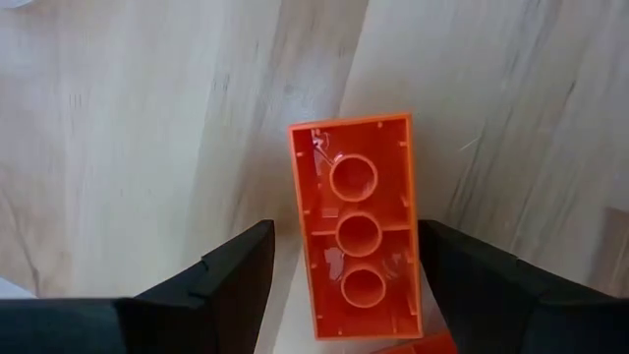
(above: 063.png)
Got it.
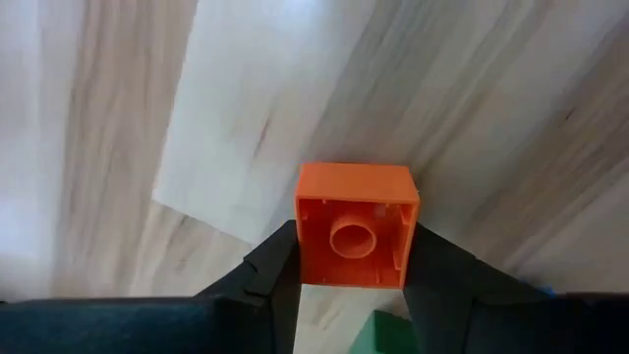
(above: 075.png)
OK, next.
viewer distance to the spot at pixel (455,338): 0.07 m
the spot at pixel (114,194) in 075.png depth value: 0.12 m
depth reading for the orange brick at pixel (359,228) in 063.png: 0.09 m
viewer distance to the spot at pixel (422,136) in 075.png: 0.10 m
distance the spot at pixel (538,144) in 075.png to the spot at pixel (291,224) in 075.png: 0.08 m
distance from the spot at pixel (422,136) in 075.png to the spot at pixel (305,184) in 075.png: 0.04 m
